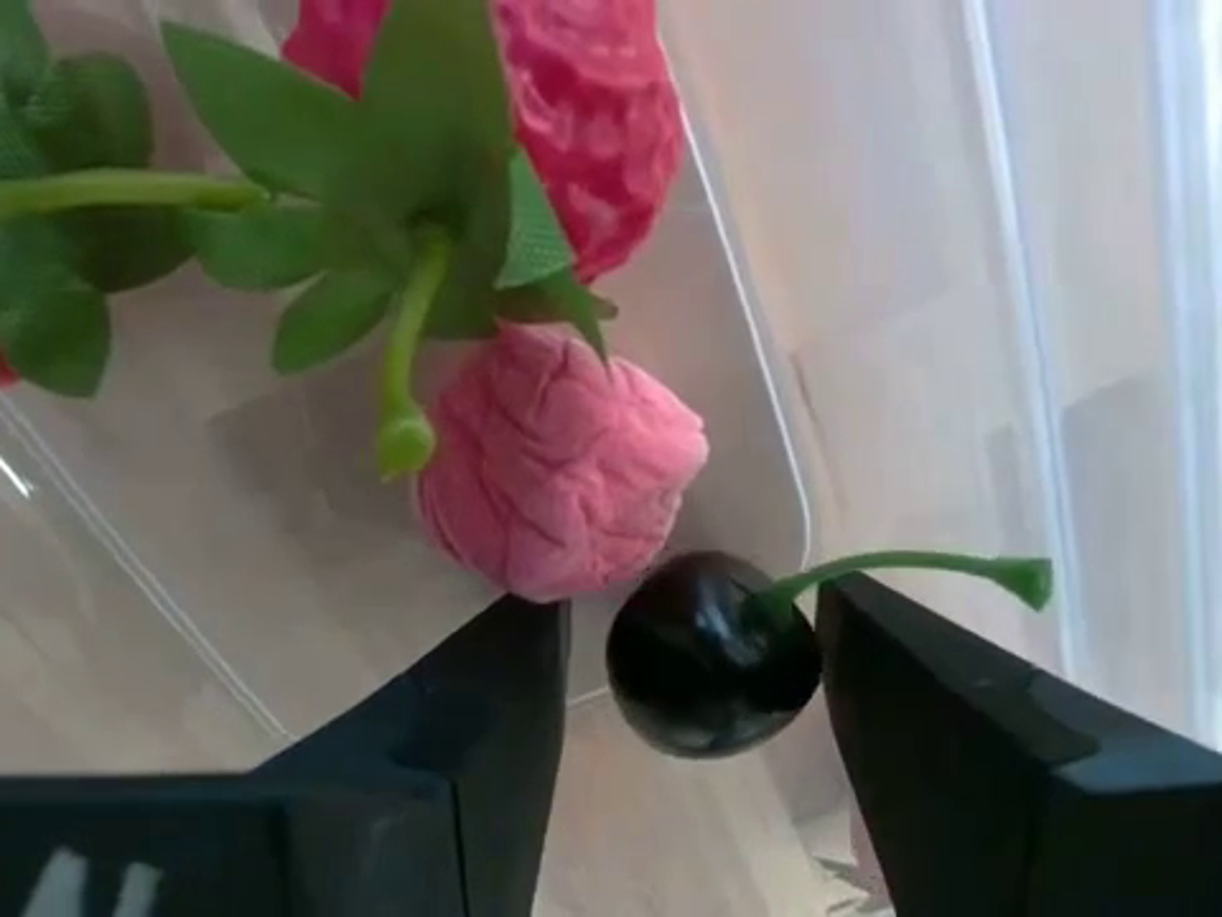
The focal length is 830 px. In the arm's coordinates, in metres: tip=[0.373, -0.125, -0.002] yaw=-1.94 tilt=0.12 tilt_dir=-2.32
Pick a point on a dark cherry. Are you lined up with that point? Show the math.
Dark cherry: at (711, 661)
Spot straight below the gripper: (705, 603)
Error right in the picture ≈ -0.002 m
Error up in the picture ≈ 0.000 m
Picture right, in the arm's axes = (cos(yaw), sin(yaw)) = (cos(-1.94), sin(-1.94)) = (-0.361, -0.933)
Picture up, in the arm's axes = (-sin(yaw), cos(yaw)) = (0.933, -0.361)
Move = error right × picture right + error up × picture up = -0.002 × (-0.361, -0.933) + 0.000 × (0.933, -0.361) = (0.001, 0.002) m
Goal = tip + move = (0.373, -0.125) + (0.001, 0.002) = (0.374, -0.123) m
Length of the move = √(0.001² + 0.002²) = 0.002 m
Lined up (within 0.02 m)? 0.002 < 0.02, so yes
